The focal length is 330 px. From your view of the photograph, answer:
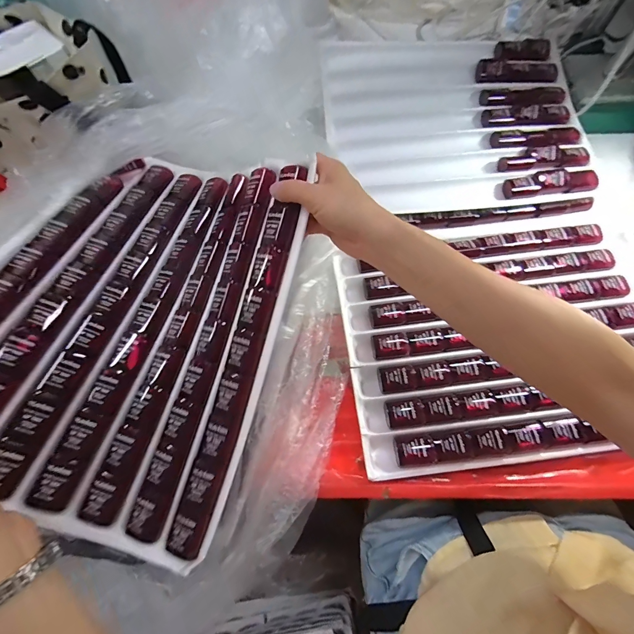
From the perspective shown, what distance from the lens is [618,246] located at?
492mm

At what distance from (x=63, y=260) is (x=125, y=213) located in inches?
3.30

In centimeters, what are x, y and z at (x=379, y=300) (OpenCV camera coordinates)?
(8.3, -2.1, 44.0)

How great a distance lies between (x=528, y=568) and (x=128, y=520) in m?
0.351

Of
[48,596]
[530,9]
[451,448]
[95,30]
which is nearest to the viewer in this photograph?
[48,596]

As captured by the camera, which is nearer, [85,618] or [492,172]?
[85,618]

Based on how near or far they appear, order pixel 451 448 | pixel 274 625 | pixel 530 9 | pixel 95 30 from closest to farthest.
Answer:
pixel 451 448 → pixel 95 30 → pixel 274 625 → pixel 530 9

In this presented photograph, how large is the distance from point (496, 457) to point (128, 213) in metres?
0.500

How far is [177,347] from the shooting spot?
0.335 meters

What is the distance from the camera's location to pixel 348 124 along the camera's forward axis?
1.746ft

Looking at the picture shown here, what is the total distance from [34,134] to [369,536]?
0.687m

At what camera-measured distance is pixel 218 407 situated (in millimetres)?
304

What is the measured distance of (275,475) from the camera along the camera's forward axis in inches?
14.04

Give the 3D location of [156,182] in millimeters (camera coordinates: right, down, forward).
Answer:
(-195, -163, 407)

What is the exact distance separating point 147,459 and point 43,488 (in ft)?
0.258

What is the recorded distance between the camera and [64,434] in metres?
0.294

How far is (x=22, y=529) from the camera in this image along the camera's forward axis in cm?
24.7

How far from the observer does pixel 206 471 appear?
29.7 cm

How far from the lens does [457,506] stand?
415 mm

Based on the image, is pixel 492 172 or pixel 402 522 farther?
pixel 492 172

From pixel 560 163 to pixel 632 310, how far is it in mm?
234

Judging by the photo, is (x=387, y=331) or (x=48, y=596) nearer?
(x=48, y=596)

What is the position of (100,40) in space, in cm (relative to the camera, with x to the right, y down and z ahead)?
(-28.4, -36.2, 43.8)
